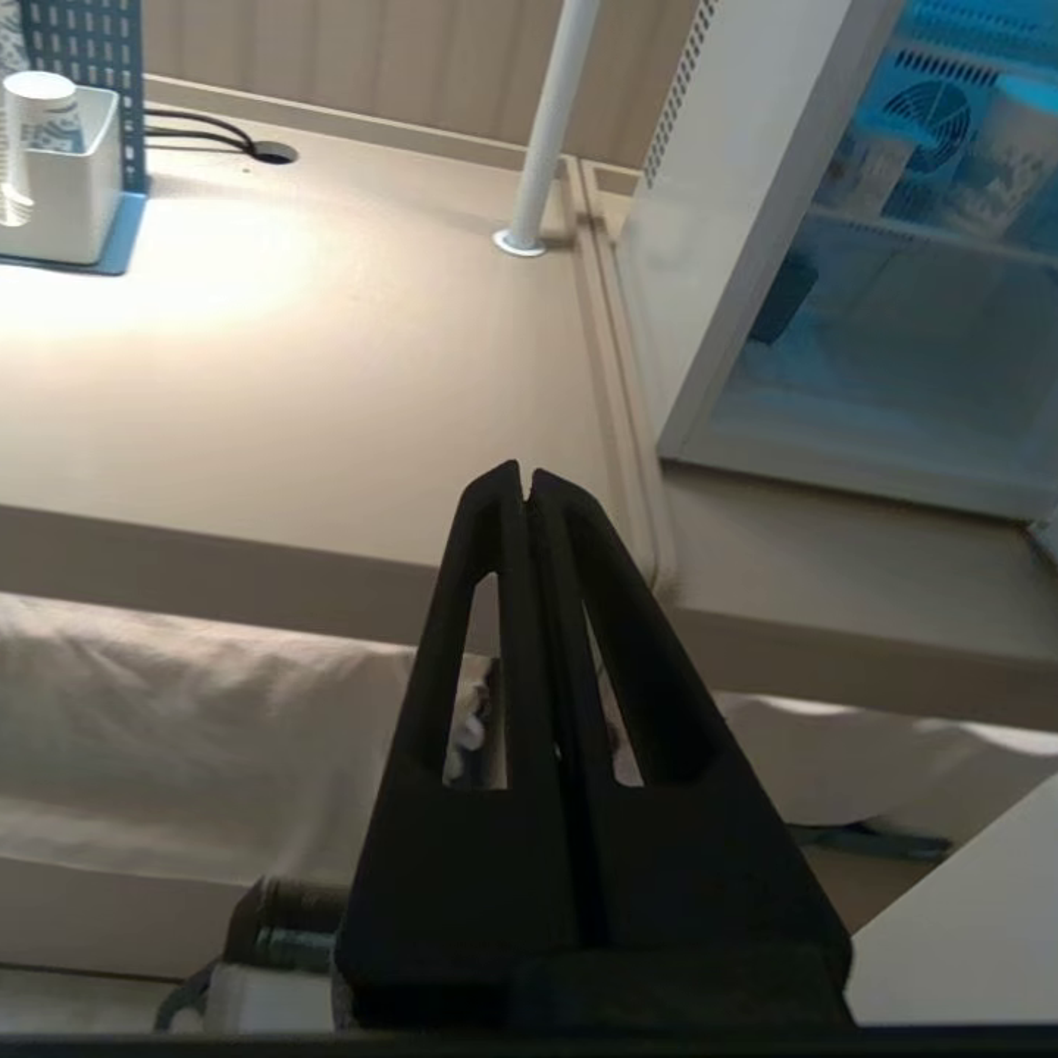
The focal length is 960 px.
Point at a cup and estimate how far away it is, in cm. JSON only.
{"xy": [1039, 119], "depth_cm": 66.9}
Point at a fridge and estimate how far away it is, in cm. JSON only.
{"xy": [988, 196], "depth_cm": 71.1}
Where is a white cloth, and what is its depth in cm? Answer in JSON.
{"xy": [2, 725], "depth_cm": 97.0}
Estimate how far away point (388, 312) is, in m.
0.875
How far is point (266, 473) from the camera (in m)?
0.692
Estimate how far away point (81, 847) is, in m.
0.978
